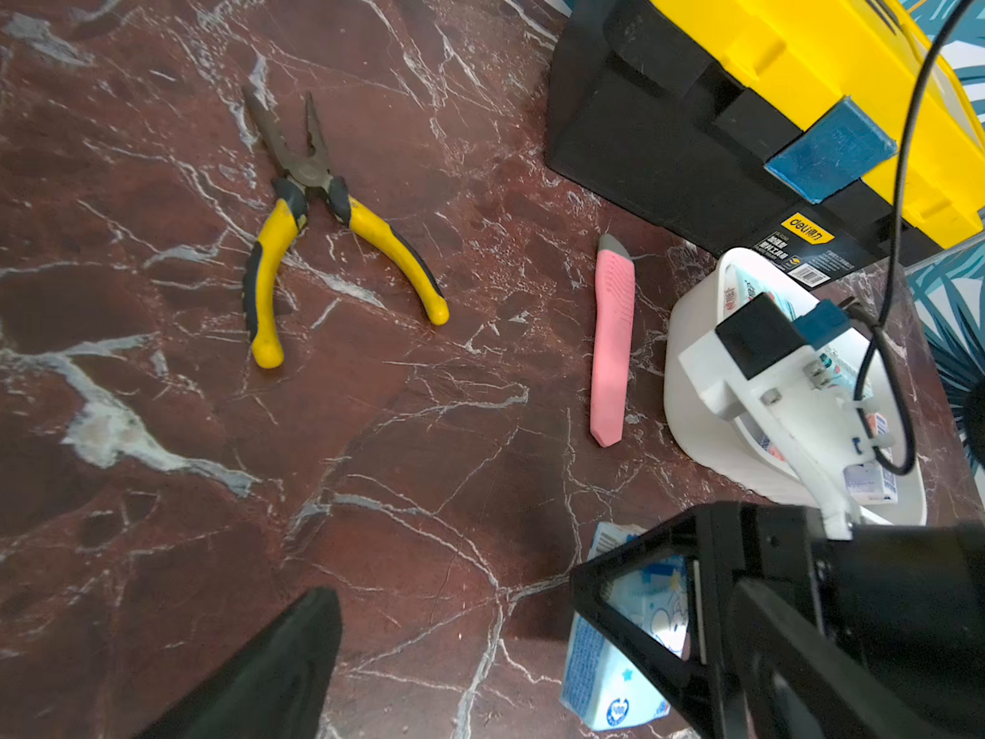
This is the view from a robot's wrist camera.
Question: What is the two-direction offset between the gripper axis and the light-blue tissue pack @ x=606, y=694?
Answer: right 3.0 cm, down 10.3 cm

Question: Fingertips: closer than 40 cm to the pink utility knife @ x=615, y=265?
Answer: yes

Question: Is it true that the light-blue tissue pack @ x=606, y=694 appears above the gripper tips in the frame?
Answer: no

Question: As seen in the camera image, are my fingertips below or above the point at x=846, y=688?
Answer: above

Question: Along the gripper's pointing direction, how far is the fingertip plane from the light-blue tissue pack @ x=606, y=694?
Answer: 3.4 cm

